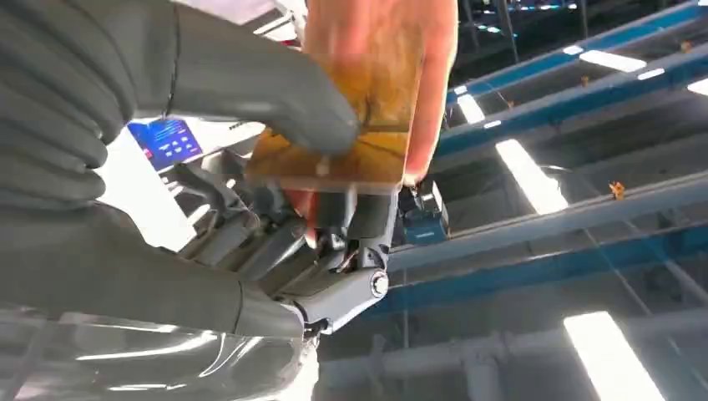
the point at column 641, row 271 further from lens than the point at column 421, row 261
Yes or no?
no

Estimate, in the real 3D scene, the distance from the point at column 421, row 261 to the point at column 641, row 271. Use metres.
~1.30m

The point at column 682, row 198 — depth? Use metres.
~2.11m

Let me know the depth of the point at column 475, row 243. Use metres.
~2.49m

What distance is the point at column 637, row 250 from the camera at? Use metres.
~2.08m

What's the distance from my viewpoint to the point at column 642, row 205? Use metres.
~2.18m

